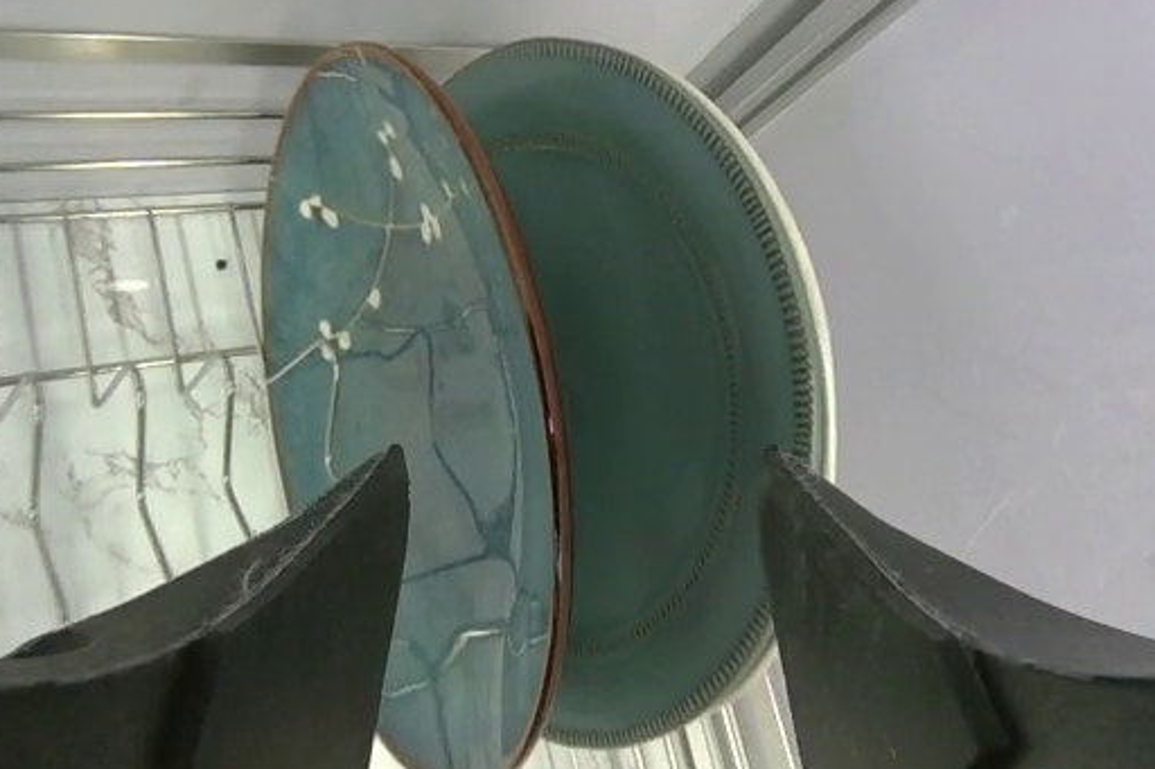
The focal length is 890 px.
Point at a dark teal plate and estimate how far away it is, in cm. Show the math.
Pixel: (666, 249)
Edges: (612, 51), (713, 704)
Size in pixels = sqrt((713 - 612)^2 + (704 - 51)^2) = 661 px
Actual size: about 18.5 cm
Distance from the camera = focal length * actual size / size in pixels = 890 * 18.5 / 661 = 24.9 cm
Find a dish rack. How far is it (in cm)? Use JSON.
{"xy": [73, 440], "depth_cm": 33.5}
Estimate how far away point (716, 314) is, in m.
0.24
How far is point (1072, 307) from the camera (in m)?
0.29
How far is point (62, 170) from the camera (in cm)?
32.5
